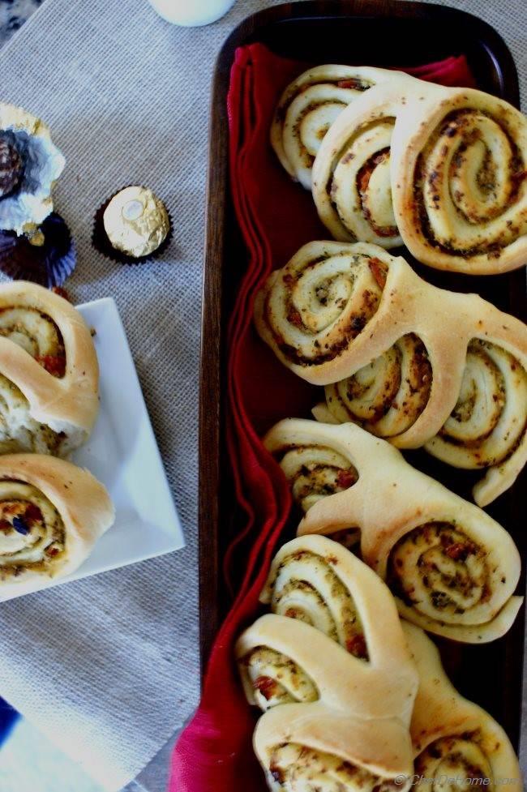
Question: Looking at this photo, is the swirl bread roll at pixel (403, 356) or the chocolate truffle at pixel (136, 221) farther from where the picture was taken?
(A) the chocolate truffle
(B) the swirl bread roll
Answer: A

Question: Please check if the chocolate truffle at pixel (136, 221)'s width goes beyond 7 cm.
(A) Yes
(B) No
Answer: B

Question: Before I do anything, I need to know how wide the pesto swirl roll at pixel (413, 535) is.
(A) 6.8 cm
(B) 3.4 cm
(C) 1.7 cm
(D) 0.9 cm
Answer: A

